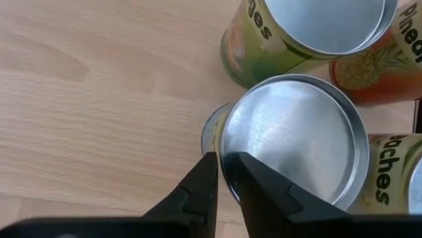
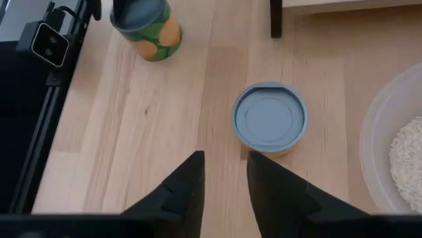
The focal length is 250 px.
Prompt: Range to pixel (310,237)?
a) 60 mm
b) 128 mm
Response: a

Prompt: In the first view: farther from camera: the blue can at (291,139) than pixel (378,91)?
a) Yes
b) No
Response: b

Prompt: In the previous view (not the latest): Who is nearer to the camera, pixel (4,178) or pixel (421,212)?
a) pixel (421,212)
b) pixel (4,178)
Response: a

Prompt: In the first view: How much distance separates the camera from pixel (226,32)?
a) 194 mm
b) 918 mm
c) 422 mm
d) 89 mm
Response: a

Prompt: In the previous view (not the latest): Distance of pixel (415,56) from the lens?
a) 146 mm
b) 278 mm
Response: a

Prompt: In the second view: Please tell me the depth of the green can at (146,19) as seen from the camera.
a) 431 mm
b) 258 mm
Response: b

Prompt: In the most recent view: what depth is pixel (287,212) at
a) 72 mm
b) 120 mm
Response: a

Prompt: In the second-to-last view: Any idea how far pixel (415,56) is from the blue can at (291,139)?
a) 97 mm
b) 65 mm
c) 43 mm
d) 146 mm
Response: a

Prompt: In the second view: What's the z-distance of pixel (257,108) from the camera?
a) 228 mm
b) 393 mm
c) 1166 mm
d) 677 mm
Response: a

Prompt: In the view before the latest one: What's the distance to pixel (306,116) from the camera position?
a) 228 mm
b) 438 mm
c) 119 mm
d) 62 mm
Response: c

